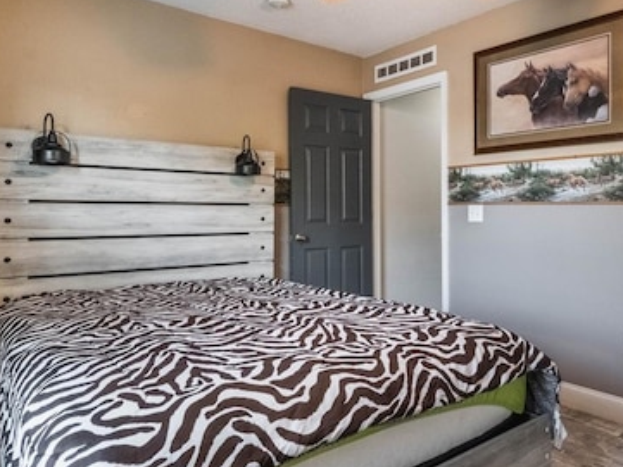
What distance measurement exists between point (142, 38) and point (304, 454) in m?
2.82

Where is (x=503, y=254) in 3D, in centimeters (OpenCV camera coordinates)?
(126, 13, 315)

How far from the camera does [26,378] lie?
1.45 metres

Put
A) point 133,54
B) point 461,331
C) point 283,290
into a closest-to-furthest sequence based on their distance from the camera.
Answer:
point 461,331
point 283,290
point 133,54

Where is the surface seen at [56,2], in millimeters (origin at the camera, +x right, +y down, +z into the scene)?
(-1437, -1322, 2898)

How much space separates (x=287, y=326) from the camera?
70.5 inches

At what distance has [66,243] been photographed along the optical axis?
9.43 ft

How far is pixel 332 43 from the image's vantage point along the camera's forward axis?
3.88m

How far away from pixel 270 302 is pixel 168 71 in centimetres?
185

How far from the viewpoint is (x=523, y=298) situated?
3.05m

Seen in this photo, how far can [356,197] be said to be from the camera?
403cm

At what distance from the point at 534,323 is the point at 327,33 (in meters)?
2.50

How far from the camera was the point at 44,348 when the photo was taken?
158 cm

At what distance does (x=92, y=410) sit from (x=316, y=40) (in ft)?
10.9

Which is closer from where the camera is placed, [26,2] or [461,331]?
[461,331]

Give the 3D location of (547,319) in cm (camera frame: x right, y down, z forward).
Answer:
(145, 52, 293)

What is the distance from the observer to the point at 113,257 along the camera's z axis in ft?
9.90

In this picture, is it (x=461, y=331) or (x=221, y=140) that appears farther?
(x=221, y=140)

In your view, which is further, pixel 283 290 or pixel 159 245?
pixel 159 245

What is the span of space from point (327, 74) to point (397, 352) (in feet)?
9.91

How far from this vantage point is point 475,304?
11.0ft

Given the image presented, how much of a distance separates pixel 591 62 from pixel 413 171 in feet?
6.54

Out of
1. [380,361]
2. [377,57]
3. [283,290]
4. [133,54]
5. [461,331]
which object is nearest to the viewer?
[380,361]
